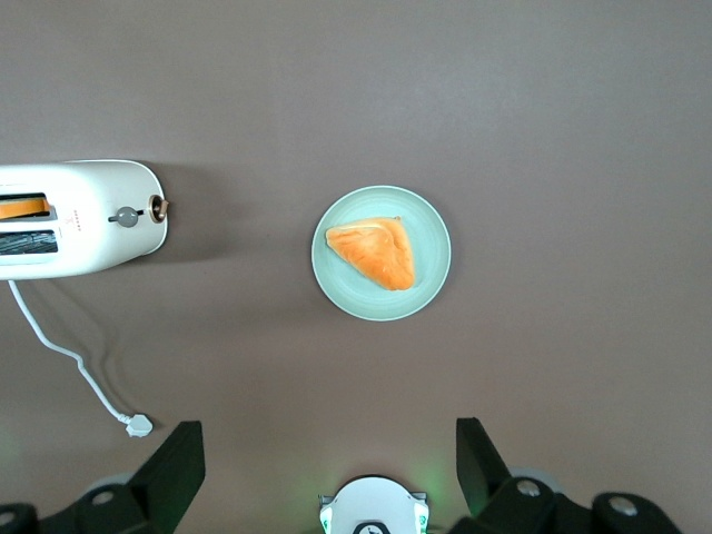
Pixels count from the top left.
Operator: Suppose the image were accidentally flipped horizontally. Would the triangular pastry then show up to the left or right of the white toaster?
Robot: Left
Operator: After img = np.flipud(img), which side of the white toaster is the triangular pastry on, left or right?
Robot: Right
